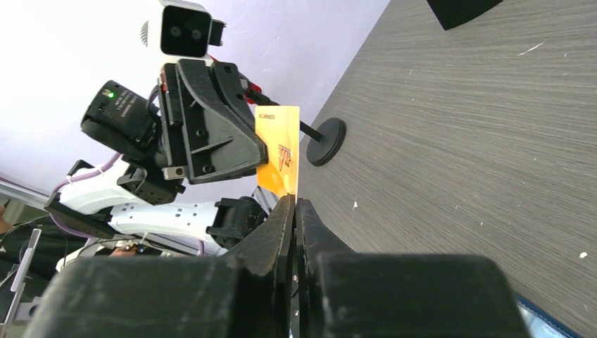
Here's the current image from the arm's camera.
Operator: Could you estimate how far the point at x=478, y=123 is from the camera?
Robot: Approximately 358 mm.
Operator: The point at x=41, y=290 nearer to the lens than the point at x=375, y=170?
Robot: No.
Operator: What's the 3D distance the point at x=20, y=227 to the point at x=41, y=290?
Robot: Approximately 159 mm.
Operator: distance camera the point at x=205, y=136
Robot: Approximately 244 mm.
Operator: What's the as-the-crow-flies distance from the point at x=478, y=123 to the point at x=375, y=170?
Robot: Approximately 158 mm.
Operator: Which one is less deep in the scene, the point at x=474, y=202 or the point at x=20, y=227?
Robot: The point at x=474, y=202.
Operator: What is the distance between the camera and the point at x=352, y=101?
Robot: Approximately 636 mm.
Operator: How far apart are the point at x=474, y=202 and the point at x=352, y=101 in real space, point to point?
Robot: Approximately 373 mm.
